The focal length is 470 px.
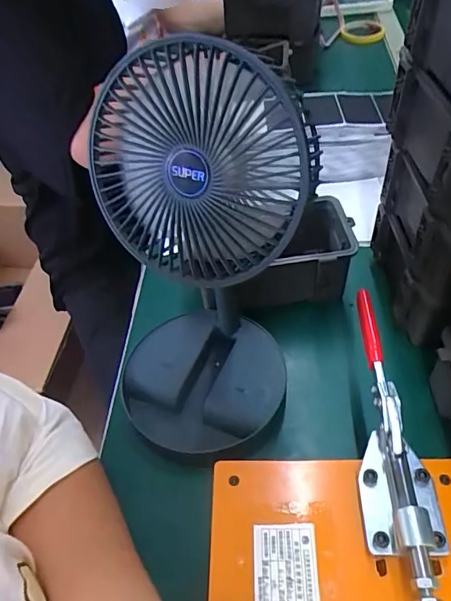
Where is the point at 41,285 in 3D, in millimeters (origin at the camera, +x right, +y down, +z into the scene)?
(-489, -39, 1244)

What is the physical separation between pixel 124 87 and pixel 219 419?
0.949 feet

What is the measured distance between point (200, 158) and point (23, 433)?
23.7 cm

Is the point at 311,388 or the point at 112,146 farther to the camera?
the point at 311,388

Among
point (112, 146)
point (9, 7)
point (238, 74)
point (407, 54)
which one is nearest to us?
point (238, 74)

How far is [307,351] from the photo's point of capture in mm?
504

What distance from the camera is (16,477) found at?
32.9 cm

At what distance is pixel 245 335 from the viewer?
0.48 m

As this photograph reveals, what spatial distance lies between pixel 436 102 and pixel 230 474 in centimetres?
32.4

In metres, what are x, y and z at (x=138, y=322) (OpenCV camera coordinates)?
(-0.090, 0.023, 0.483)

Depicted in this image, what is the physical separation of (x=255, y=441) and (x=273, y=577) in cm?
13.1

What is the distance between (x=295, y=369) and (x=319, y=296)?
0.09m

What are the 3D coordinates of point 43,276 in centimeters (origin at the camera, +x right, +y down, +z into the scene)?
(-47.6, -6.3, 122.2)

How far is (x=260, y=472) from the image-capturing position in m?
0.34

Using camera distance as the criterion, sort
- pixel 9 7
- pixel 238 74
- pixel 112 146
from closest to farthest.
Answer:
pixel 238 74, pixel 112 146, pixel 9 7

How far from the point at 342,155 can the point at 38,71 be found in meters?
0.40

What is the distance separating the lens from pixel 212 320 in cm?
49.3

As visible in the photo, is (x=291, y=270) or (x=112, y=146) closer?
(x=112, y=146)

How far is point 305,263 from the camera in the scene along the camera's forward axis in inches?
18.70

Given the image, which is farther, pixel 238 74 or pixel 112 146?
pixel 112 146

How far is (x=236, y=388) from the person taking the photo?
442 millimetres

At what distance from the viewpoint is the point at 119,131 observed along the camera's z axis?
32.9 cm

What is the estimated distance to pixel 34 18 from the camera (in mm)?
556
